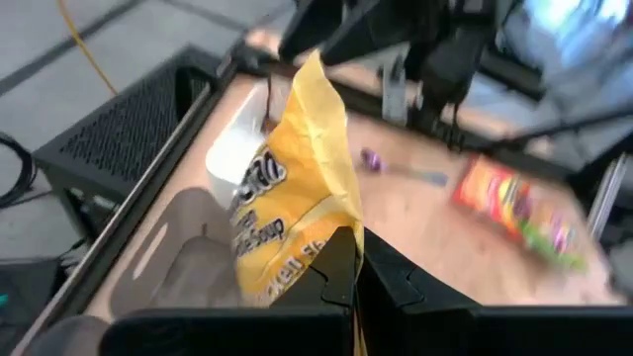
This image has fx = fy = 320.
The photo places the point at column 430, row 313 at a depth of five centimetres.
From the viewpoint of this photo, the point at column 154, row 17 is two hundred twelve centimetres away.
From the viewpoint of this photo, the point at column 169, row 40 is two hundred centimetres away.
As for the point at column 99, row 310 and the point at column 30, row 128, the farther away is the point at column 30, row 128.
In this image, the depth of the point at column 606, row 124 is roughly fifty-five centimetres.
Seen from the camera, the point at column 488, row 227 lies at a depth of fifty-three centimetres.
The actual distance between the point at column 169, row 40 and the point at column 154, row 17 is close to twenty-eight centimetres.
